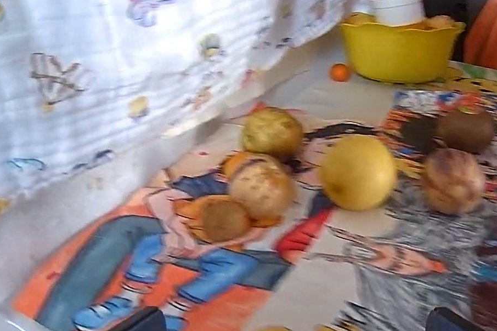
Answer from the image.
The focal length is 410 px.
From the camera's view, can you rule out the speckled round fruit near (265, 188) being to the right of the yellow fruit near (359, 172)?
yes
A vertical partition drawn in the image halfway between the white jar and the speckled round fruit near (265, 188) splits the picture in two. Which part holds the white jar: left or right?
right
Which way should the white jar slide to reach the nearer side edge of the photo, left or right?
right
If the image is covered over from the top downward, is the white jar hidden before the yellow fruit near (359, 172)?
yes
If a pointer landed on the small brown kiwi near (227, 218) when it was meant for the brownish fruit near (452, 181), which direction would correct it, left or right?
right
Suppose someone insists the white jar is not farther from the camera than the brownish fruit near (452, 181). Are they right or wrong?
wrong
